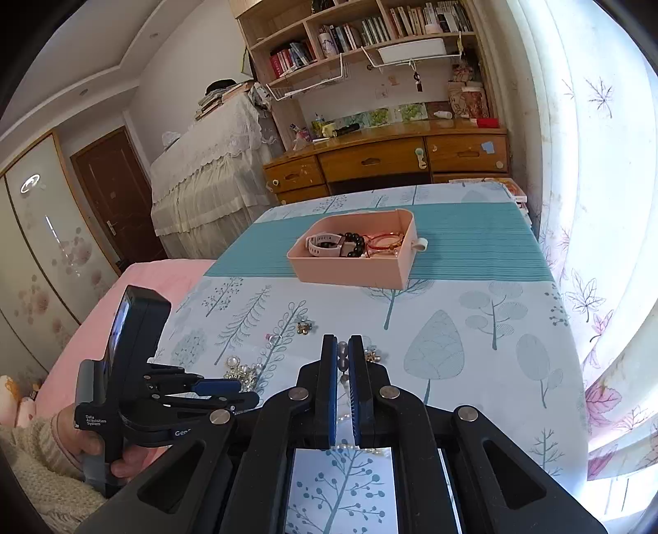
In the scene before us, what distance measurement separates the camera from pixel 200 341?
0.353m

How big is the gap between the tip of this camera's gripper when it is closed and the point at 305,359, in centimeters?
15.7

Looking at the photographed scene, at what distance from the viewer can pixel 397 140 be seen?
2.904 feet

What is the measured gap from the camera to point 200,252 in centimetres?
178.9

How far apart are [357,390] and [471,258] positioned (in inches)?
11.84

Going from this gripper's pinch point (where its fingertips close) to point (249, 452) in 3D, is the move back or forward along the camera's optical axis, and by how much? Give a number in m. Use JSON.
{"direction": "back", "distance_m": 0.079}

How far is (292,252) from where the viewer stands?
386 millimetres

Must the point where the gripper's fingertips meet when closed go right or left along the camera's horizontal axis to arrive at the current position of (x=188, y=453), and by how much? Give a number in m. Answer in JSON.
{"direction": "left", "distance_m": 0.043}

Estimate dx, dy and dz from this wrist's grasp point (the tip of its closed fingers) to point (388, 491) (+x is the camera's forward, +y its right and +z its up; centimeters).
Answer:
(1.5, 3.6, -12.5)

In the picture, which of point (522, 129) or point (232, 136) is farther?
point (232, 136)

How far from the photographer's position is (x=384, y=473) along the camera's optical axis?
157mm

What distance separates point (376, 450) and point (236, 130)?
5.168 feet

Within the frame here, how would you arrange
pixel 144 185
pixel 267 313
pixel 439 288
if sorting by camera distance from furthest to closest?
pixel 144 185, pixel 267 313, pixel 439 288

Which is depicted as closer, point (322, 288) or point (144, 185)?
point (322, 288)

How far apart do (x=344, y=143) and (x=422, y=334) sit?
100.5 cm

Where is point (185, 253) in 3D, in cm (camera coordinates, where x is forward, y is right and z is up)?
(193.7, -137.1, 25.8)

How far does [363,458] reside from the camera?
0.564ft

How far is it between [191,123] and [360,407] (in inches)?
101.39

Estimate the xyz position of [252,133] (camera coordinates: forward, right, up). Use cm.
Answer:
(121.2, -50.4, 86.1)

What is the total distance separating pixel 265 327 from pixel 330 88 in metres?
1.576

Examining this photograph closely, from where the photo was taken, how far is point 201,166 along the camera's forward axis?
139.1 centimetres

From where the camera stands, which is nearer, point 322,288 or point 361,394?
point 361,394

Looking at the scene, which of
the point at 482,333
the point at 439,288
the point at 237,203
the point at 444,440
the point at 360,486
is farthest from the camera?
the point at 237,203

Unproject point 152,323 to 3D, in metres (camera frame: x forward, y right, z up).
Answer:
(0.126, -0.118, -0.026)

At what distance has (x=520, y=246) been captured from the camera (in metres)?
0.300

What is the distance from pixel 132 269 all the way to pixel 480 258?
6.915 feet

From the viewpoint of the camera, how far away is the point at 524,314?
0.221 m
